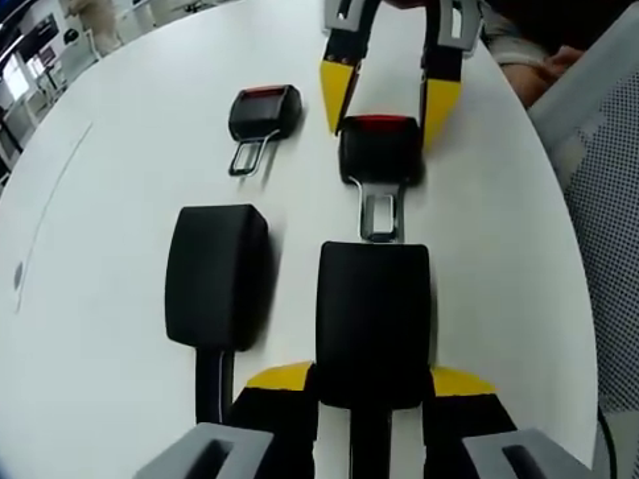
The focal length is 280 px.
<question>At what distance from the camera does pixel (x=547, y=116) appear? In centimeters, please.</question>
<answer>17.9 centimeters</answer>
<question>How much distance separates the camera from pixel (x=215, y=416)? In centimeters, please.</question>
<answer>12.1 centimeters</answer>
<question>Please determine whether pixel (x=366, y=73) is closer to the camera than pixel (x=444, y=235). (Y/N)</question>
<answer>N</answer>
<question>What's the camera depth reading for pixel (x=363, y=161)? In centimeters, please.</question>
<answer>16.1 centimeters</answer>
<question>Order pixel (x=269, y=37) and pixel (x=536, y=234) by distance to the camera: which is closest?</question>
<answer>pixel (x=536, y=234)</answer>
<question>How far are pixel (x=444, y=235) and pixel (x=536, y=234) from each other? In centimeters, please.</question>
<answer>7.0 centimeters</answer>
